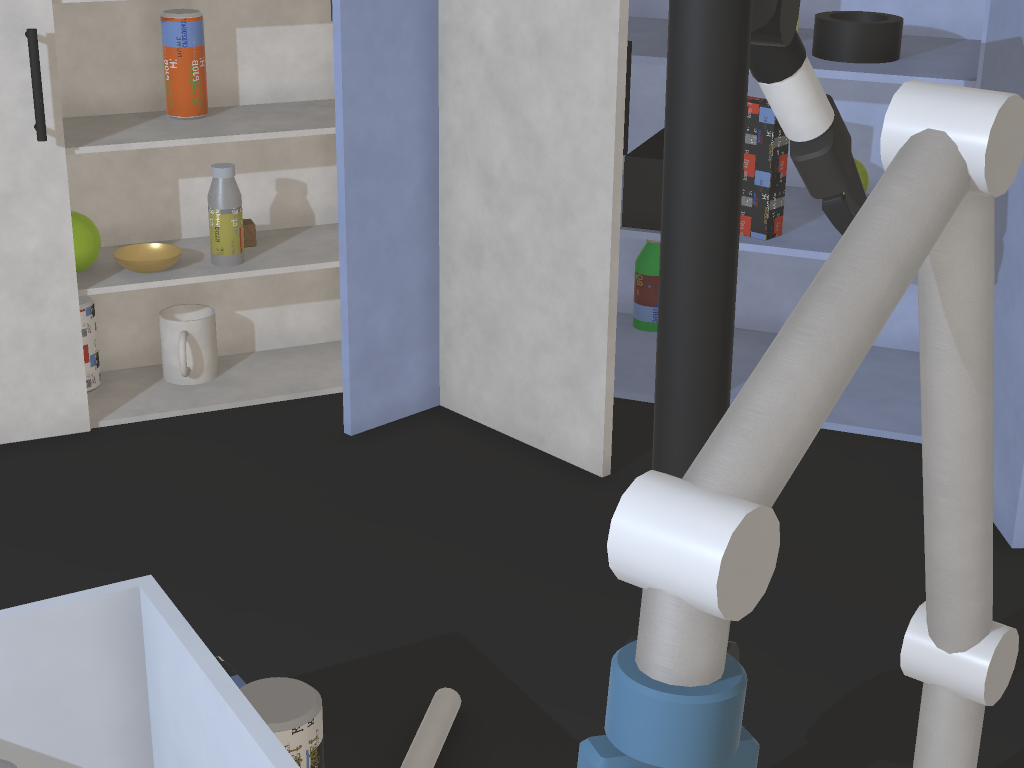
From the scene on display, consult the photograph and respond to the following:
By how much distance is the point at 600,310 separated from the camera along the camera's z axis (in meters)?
1.814

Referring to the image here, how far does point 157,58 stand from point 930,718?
52.71 inches

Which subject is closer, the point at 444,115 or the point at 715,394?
the point at 715,394

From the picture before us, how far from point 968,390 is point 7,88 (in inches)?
47.88

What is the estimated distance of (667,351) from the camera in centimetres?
104.4

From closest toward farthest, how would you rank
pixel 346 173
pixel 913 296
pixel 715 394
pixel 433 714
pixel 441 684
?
pixel 715 394
pixel 433 714
pixel 441 684
pixel 346 173
pixel 913 296

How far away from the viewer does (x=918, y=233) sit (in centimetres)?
90.4

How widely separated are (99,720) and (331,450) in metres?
0.787

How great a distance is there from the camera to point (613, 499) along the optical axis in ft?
6.003

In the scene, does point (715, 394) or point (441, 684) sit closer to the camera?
point (715, 394)

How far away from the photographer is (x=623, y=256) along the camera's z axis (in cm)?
239.9

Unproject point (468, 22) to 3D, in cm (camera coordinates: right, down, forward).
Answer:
(-5.1, -42.6, 186.7)

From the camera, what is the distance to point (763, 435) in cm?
83.0

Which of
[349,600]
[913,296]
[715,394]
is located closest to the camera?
[715,394]

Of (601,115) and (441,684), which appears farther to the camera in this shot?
(601,115)

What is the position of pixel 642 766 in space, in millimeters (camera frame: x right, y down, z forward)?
(69, 202, 838)

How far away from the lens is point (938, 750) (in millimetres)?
1208

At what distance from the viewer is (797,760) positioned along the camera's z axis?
1351 mm

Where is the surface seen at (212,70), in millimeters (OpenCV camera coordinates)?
(-396, -414, 2093)

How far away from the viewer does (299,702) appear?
4.017ft

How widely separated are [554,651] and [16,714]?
0.540m

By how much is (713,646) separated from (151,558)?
989 millimetres

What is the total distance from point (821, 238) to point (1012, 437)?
41.2cm
